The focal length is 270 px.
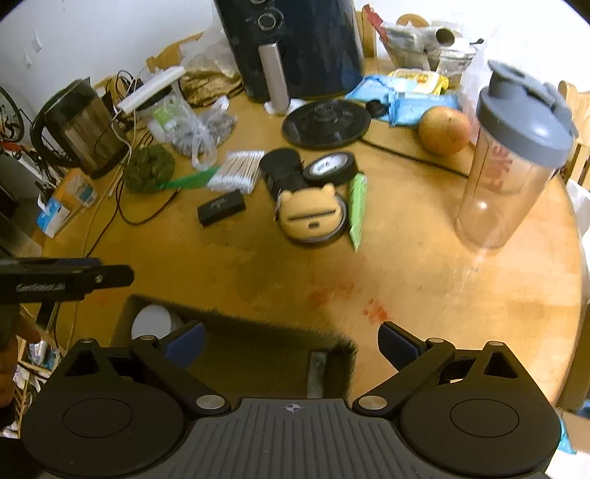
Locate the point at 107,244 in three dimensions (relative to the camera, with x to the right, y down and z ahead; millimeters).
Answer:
(-305, -23, 358)

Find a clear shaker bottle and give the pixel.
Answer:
(512,154)

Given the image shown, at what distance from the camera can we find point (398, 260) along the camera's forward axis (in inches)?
10.23

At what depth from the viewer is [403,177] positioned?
0.309 metres

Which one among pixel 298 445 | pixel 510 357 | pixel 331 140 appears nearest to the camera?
pixel 298 445

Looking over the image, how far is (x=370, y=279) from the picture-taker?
256 millimetres

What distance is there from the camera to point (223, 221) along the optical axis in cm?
32.6

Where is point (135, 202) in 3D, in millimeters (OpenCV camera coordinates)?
(-274, -94, 393)

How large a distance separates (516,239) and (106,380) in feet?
1.154

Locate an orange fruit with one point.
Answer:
(444, 130)

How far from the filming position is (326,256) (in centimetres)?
27.7

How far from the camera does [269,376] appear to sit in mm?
230

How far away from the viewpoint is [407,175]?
1.014 feet

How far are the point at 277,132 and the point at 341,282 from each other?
0.880 feet

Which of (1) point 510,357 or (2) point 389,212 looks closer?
(1) point 510,357

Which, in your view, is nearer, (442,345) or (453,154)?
(442,345)

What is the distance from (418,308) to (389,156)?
20.4cm

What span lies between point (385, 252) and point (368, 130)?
0.666ft

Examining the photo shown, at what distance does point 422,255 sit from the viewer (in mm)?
257
